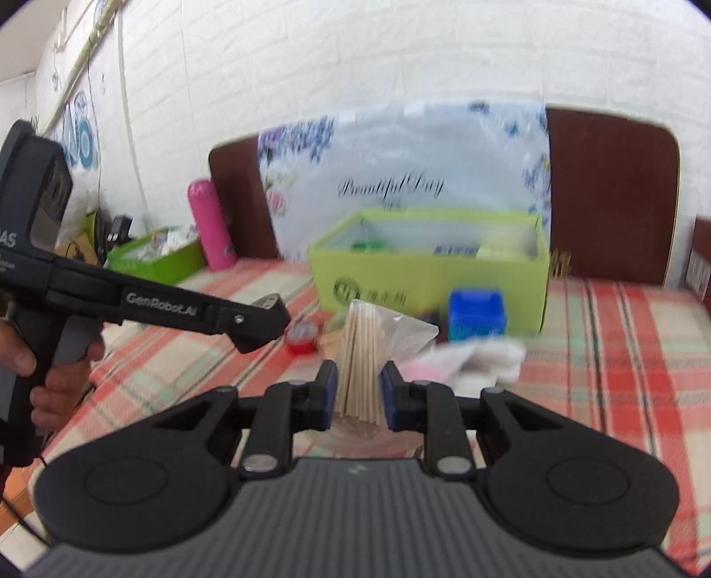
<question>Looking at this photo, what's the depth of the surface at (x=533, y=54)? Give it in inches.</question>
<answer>Around 12.3 in</answer>
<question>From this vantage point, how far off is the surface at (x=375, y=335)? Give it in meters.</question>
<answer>Around 0.141 m</answer>
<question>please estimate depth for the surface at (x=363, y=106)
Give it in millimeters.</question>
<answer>Around 456 mm</answer>
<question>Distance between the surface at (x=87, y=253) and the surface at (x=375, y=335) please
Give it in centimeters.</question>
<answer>Around 116.5 cm</answer>
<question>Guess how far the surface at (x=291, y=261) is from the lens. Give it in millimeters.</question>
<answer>Around 625 mm</answer>
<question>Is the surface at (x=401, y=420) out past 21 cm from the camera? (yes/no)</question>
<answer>No</answer>
